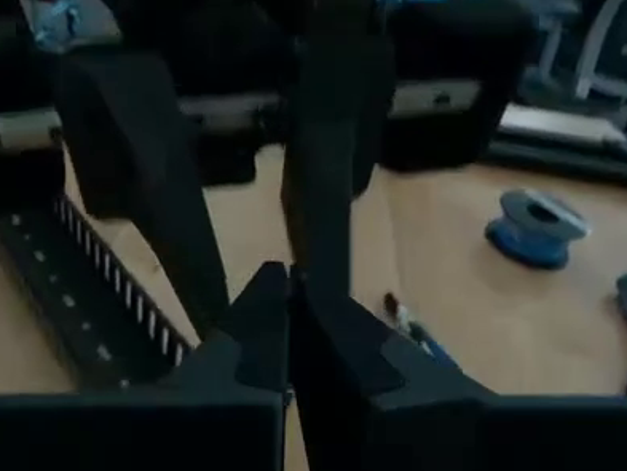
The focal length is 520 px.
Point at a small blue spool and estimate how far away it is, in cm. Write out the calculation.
Position in the image: (532, 233)
Edges: (502, 208), (569, 252)
Size in the image = sqrt((569 - 502)^2 + (252 - 208)^2) = 80 px
Physical size: about 6.4 cm
Depth = focal length * physical size / size in the image = 520 * 6.4 / 80 = 41.6 cm
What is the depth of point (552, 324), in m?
0.371
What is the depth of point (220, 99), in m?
0.167
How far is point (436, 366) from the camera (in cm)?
6.4
